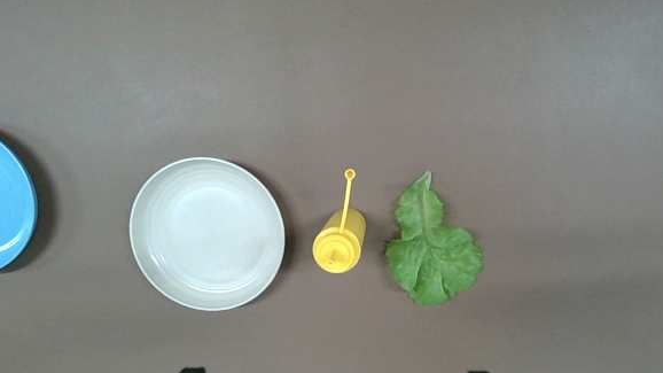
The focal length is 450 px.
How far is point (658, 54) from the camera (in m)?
0.535
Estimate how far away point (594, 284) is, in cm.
58.5
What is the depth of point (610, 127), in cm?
55.1
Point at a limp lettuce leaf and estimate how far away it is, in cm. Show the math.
Position in the image: (433, 248)
Edge pixels: (397, 203), (457, 293)
Size in pixels = sqrt((457 - 397)^2 + (293 - 203)^2) = 108 px
Real size ≈ 14.3 cm
Depth = focal length * real size / size in pixels = 450 * 14.3 / 108 = 59.6 cm
